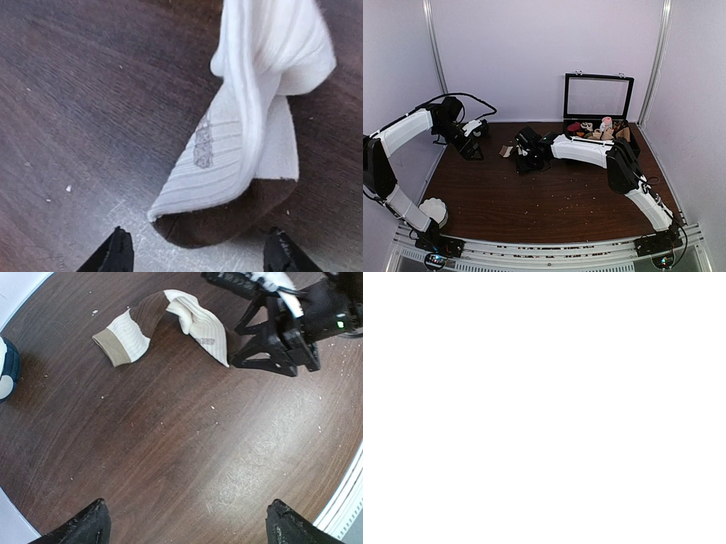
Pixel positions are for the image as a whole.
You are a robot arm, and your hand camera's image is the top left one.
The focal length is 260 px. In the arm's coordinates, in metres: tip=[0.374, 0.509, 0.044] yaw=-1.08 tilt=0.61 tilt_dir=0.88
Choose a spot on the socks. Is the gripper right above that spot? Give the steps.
Socks: at (266, 34)
Going straight down, the gripper lands at: (203, 234)
Error right in the picture ≈ 0.028 m
Error up in the picture ≈ 0.065 m
Picture right, in the arm's axes = (cos(yaw), sin(yaw)) = (cos(-1.08), sin(-1.08)) = (0.471, -0.882)
Picture up, in the arm's axes = (-sin(yaw), cos(yaw)) = (0.882, 0.471)
Move = error right · picture right + error up · picture up = 0.028 · (0.471, -0.882) + 0.065 · (0.882, 0.471) = (0.071, 0.006) m
Goal = tip + move = (0.374, 0.509) + (0.071, 0.006) = (0.445, 0.515) m
Length of the move = √(0.071² + 0.006²) = 0.071 m
Lined up (within 0.02 m)? 0.071 ≥ 0.02, so no
